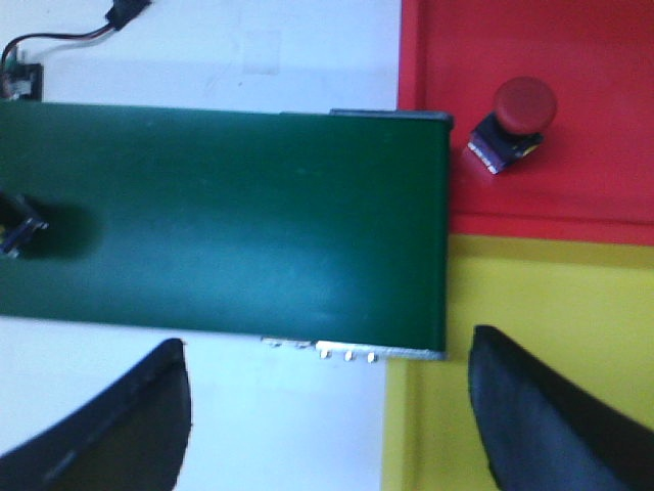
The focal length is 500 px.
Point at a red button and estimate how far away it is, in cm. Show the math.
Location: (525, 101)
Edges: (495, 105), (556, 105)
Span in pixels = 556 - 495 = 61 px
Physical span: about 3.6 cm
Distance = focal length * physical span / span in pixels = 500 * 3.6 / 61 = 29.5 cm
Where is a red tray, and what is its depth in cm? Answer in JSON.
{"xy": [585, 186], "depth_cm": 37.2}
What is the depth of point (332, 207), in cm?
31.5
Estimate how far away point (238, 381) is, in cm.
36.8
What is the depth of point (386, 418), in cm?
32.9
